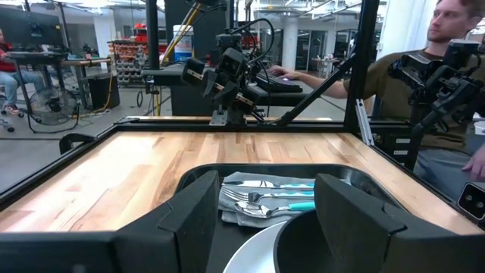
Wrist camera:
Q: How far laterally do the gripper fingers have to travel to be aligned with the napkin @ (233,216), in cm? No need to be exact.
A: 3 left
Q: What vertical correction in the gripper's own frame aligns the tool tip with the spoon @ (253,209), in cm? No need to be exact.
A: 18 down
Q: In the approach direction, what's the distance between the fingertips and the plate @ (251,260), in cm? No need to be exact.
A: 11
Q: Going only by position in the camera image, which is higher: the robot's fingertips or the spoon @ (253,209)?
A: the robot's fingertips
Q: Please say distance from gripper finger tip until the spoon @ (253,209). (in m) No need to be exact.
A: 0.29
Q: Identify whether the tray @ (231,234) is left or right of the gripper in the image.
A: left
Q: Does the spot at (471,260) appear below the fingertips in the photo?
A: yes
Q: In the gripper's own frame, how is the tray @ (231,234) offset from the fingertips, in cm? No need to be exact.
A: 3 left, then 20 down, then 20 forward
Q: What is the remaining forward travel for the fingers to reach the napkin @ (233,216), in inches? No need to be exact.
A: 9
